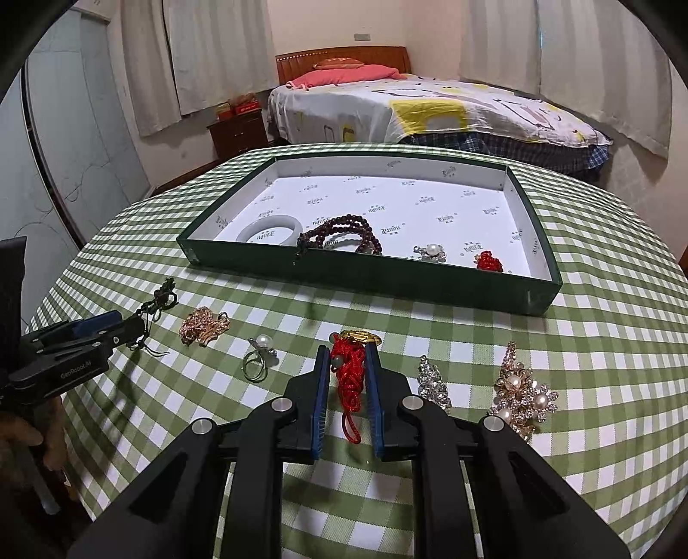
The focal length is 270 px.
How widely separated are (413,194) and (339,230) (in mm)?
115

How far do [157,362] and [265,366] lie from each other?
0.099m

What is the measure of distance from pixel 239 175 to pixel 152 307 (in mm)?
325

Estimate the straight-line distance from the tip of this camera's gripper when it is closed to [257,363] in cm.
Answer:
6.7

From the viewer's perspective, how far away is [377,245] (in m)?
0.214

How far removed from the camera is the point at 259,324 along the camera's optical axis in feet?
0.595

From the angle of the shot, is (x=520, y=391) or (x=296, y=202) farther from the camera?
(x=296, y=202)

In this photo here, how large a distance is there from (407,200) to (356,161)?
10.1 centimetres

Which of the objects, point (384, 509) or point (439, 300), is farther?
point (439, 300)

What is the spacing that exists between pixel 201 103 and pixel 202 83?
0.629 ft

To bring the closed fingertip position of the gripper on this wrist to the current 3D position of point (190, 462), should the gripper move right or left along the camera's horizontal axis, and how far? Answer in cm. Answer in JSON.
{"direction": "left", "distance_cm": 4.2}

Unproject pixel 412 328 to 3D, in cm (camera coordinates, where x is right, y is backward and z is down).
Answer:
(4.1, -16.5, 2.6)

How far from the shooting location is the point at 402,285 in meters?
0.174

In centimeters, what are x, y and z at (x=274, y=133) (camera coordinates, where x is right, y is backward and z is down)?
(-68.6, -210.0, -144.9)

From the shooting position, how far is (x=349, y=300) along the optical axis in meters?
0.187

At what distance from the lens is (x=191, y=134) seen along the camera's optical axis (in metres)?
1.809

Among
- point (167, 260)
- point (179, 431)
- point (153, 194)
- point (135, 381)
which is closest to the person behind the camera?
point (179, 431)

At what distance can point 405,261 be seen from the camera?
0.156 m

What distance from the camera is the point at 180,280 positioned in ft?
0.751

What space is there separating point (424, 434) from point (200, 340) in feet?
0.563

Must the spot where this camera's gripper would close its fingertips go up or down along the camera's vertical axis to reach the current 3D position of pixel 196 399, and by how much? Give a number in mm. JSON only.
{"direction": "down", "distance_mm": 37}

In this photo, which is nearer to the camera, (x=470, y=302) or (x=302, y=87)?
(x=470, y=302)

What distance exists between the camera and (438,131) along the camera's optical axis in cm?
52.0

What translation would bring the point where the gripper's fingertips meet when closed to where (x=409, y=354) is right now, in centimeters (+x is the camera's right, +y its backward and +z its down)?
(3.6, -2.3, 0.4)

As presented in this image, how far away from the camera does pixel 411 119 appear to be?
487 mm

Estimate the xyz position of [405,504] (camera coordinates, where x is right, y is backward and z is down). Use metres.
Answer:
(0.028, -0.093, 0.104)

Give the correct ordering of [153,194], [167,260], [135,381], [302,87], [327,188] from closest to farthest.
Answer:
1. [135,381]
2. [167,260]
3. [327,188]
4. [302,87]
5. [153,194]
